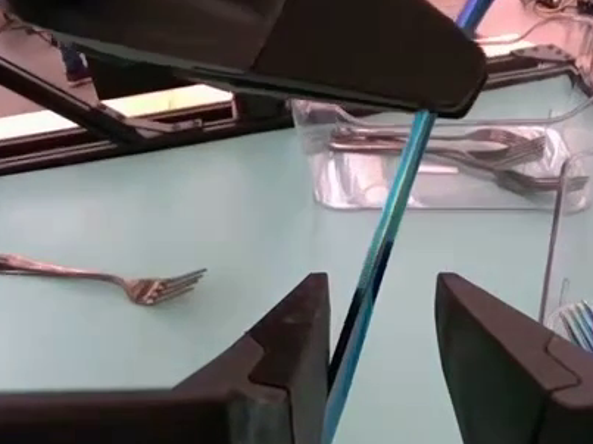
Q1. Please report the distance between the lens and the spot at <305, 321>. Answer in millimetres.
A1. 80

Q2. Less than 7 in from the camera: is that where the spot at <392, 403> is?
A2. no

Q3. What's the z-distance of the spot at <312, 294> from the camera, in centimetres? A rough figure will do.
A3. 9

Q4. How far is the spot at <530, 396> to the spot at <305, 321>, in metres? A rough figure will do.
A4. 0.04

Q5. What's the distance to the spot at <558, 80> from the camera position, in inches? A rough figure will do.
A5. 21

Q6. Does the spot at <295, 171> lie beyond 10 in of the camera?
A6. yes

